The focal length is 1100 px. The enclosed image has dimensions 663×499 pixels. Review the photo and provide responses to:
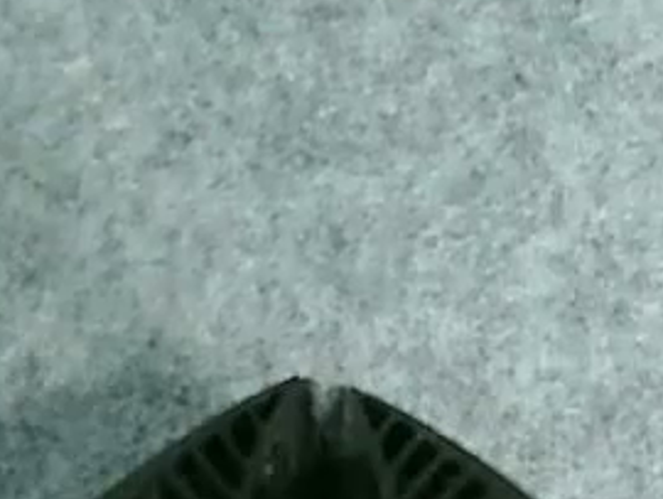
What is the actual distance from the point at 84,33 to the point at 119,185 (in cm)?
2.0

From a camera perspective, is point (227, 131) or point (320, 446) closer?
point (320, 446)

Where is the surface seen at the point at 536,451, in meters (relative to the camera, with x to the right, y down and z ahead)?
(0.027, 0.026, 0.145)

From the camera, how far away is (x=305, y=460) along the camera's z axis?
0.390 feet

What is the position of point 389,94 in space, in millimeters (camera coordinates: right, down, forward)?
(8, -21, 148)

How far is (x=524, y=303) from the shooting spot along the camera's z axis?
0.15m

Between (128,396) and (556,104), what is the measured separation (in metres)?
0.07

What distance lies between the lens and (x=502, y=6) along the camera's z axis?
153 millimetres

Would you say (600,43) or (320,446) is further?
(600,43)

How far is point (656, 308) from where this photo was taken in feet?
0.50

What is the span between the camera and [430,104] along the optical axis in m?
0.15

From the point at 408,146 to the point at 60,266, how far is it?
0.155 ft

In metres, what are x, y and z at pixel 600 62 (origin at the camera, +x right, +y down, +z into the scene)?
(0.038, -0.027, 0.155)

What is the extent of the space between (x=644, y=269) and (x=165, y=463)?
7.5 centimetres

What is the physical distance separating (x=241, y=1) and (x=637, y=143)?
0.06 m

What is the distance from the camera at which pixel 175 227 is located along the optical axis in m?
0.14

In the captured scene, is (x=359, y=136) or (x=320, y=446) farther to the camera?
(x=359, y=136)

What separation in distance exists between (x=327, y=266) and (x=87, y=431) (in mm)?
35

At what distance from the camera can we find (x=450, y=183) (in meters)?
0.15

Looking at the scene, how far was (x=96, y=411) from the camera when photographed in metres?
0.14

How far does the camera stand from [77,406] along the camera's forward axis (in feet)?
0.45
